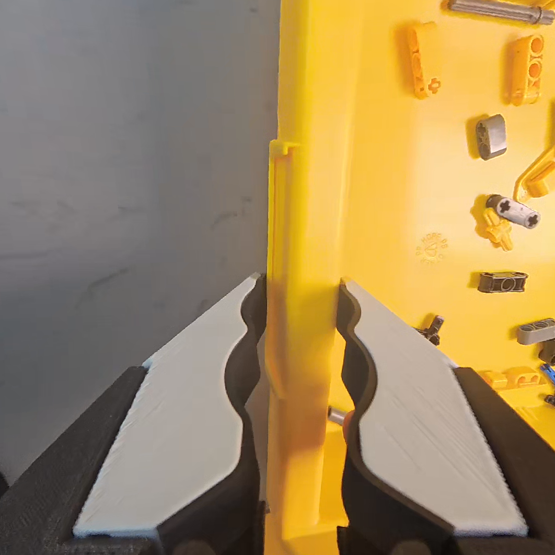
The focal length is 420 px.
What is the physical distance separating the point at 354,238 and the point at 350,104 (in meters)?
0.066

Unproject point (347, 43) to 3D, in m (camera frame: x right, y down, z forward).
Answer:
(0.018, -0.056, 0.109)

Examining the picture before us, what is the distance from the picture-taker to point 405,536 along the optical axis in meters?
0.062

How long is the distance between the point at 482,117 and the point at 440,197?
3.3 centimetres

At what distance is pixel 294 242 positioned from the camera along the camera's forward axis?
0.121m

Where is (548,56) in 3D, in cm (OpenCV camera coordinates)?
(10.5, -8.4, 16.6)

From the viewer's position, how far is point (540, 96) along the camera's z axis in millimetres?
170

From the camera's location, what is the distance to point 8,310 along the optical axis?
0.157 meters

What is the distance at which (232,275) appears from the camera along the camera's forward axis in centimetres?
17.1

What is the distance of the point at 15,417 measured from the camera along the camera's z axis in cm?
16.8

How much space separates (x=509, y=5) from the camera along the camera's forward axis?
15.4 cm

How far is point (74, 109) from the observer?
145 millimetres

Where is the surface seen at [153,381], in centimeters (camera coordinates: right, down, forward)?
(-2.6, 2.3, 9.0)

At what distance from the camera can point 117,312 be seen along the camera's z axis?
6.51 inches

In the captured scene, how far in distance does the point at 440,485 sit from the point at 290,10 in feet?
0.385
